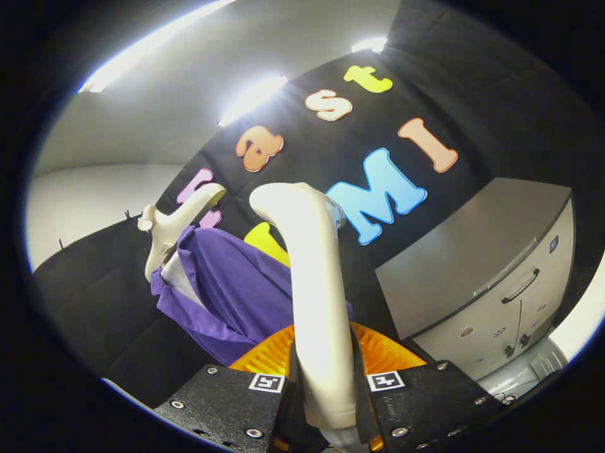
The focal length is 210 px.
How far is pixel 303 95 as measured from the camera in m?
0.817

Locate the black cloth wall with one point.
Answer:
(91, 302)

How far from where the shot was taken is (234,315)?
361mm

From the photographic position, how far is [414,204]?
2.474 ft

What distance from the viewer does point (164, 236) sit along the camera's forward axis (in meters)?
0.414

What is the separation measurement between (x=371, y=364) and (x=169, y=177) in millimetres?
2923

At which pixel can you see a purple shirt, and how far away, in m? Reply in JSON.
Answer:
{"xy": [236, 296], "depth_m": 0.360}

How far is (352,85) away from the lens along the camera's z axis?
0.750 metres

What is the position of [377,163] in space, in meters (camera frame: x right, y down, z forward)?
(0.303, -0.304, 0.775)

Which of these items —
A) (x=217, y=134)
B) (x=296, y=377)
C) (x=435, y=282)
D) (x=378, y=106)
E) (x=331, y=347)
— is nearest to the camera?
(x=296, y=377)

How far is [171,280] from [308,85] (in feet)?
3.568

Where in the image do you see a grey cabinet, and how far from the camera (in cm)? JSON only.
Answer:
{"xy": [482, 270], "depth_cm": 27.4}

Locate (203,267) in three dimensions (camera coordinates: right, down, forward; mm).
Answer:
(-194, 87, 364)

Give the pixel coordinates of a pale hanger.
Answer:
(170, 226)

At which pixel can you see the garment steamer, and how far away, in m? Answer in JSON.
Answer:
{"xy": [312, 283], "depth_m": 0.116}

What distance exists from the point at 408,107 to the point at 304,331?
103.5cm

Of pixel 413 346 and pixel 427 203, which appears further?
pixel 427 203

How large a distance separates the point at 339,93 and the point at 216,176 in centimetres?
76.0

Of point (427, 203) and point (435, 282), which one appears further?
point (427, 203)

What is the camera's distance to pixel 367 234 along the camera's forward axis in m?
0.821

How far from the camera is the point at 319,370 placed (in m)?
0.079

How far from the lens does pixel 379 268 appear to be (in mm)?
590
